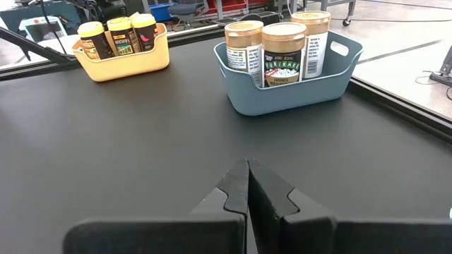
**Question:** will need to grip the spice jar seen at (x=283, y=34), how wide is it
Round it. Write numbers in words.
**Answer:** Five centimetres.

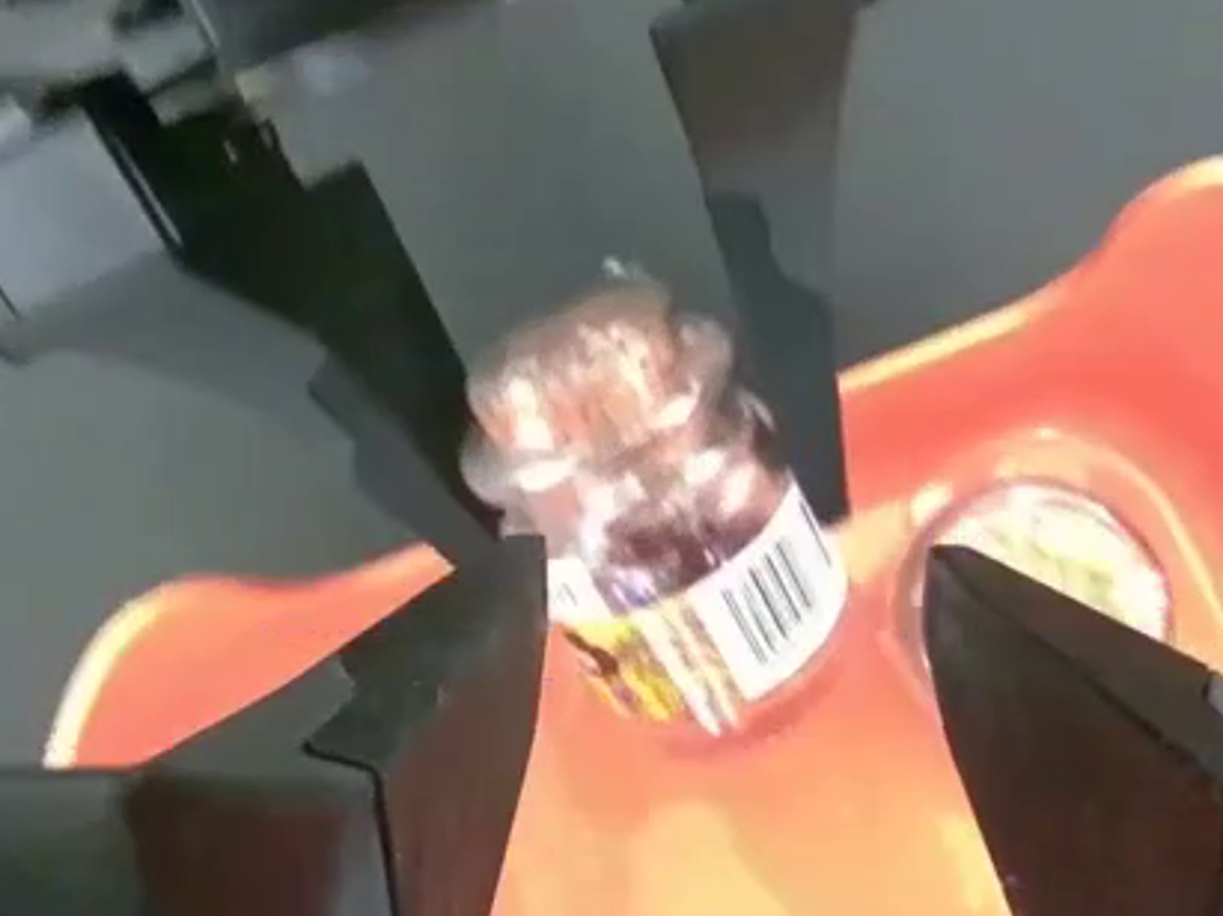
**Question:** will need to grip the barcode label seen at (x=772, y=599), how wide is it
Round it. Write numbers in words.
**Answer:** Two centimetres.

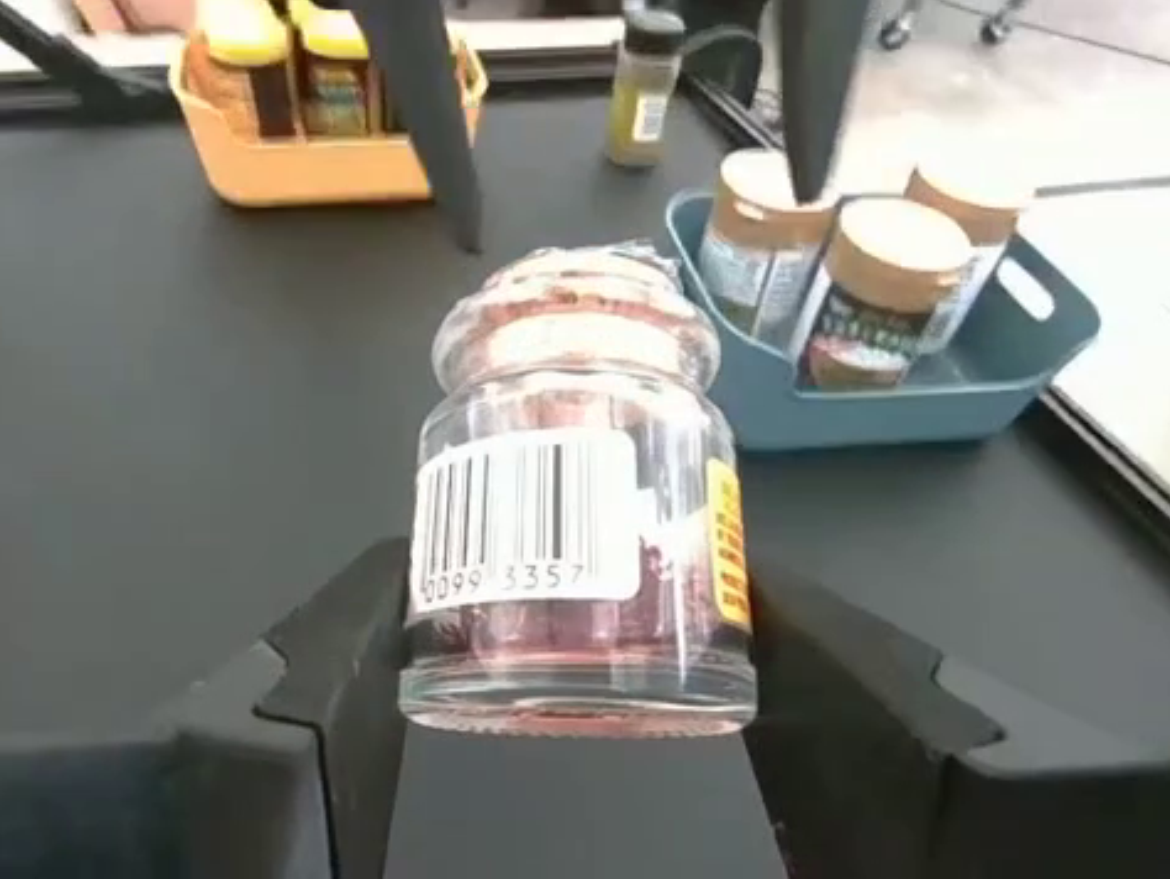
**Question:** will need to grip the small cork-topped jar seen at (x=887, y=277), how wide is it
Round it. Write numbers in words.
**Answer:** Six centimetres.

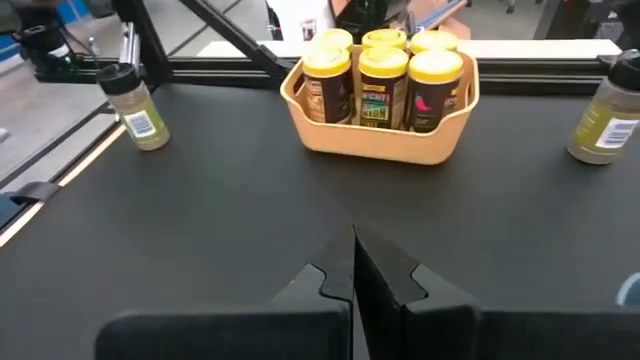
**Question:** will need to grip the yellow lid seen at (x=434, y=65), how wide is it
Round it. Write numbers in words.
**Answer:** Five centimetres.

